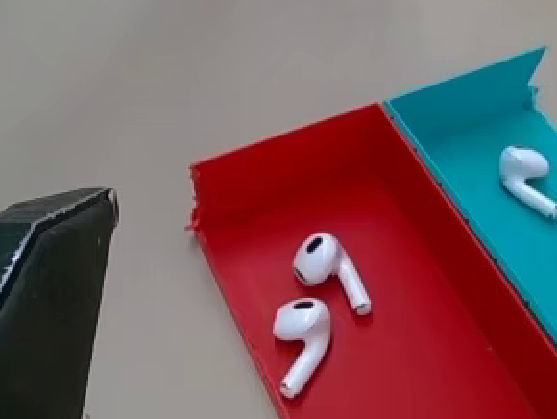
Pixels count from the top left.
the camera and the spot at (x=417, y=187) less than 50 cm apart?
Yes
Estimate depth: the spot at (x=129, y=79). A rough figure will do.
Maybe 32 cm.
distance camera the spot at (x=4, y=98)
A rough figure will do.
Somewhere near 32 cm.
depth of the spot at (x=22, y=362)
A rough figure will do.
Around 7 cm.
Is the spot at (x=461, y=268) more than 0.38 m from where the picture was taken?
No
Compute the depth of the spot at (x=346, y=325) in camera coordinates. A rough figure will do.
I'd estimate 25 cm.
